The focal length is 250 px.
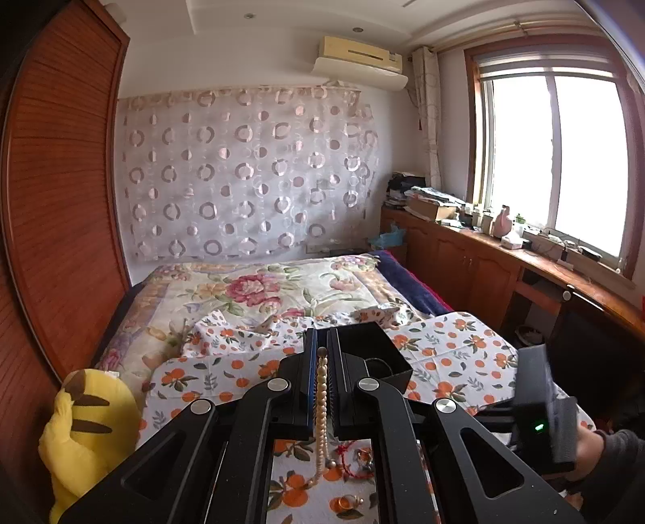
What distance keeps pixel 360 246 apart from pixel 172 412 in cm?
224.8

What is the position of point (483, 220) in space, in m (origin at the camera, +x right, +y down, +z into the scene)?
(1.209, -0.400, 1.538)

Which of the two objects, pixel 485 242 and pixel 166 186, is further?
pixel 166 186

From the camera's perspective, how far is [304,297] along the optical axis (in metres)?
1.138

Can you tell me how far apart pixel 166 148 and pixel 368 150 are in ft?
5.831

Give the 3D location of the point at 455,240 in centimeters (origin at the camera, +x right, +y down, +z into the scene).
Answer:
(92.0, -23.6, 152.7)

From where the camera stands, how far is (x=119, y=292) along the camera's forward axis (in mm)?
918

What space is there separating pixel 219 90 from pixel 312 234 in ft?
5.120

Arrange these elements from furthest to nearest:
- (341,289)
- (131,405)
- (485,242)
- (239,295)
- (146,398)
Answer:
(485,242)
(341,289)
(239,295)
(131,405)
(146,398)

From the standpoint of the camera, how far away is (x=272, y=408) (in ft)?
0.232

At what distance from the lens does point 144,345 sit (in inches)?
25.19

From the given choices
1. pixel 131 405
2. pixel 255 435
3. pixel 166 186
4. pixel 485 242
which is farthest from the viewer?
pixel 166 186

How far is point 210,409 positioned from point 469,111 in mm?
2378

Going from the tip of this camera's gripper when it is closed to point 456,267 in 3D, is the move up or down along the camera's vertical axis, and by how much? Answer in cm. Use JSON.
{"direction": "up", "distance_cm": 8.2}

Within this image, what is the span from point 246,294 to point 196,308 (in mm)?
253

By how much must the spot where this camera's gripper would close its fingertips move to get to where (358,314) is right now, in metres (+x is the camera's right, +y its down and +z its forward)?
(0.151, 0.128, 0.865)

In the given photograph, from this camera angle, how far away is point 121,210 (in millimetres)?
1565

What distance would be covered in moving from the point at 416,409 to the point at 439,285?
1862 mm

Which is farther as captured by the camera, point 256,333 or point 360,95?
point 360,95

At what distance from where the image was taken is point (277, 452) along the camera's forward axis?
24.1cm

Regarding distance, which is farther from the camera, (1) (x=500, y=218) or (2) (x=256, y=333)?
(1) (x=500, y=218)

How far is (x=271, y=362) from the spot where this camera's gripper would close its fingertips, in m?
0.297

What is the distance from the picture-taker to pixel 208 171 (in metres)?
1.741

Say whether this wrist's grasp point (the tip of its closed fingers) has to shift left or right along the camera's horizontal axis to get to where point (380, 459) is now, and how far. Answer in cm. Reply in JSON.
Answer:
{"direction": "right", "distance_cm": 1.6}

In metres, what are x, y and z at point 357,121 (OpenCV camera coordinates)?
(0.320, -1.383, 1.927)

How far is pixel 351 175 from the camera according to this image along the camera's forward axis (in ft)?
6.918

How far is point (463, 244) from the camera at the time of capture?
1.457 meters
